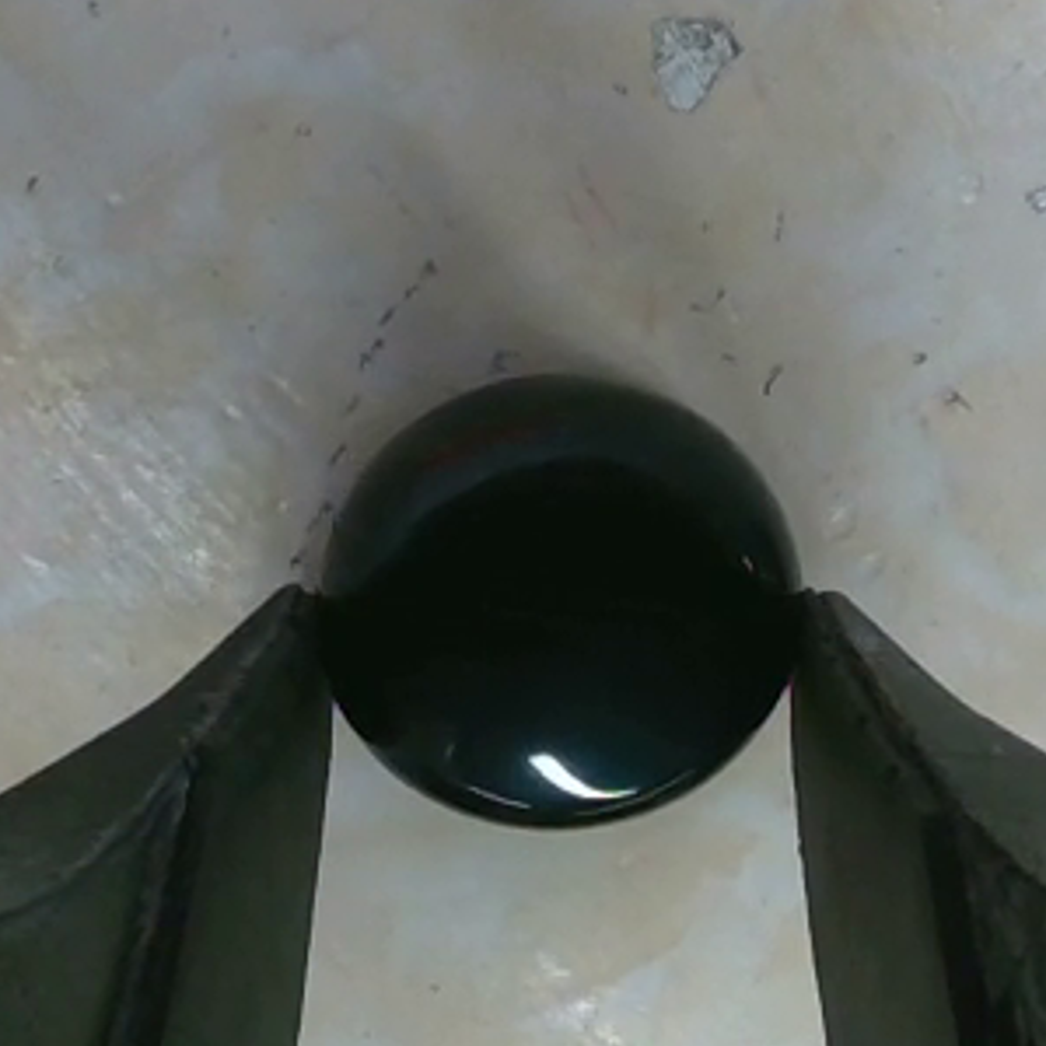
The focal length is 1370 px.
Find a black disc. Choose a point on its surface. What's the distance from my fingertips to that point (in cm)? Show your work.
Where the fingertips would meet: at (568, 630), depth ≈ 14.9 cm
Black disc: at (561, 575), depth ≈ 12.9 cm
Forward = object depth - fingertip depth = 12.9 - 14.9 = -2.0 cm
Right of the fingertips ≈ -0.1 cm
Down from the fingertips ≈ -0.8 cm
Distance = sqrt(forward^2 + right^2 + down^2) = sqrt((-2.0)^2 + (-0.1)^2 + (-0.8)^2) = 2.2 cm
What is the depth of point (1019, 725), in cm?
16.2
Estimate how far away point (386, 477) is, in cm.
13.2
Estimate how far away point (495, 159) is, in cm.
13.5
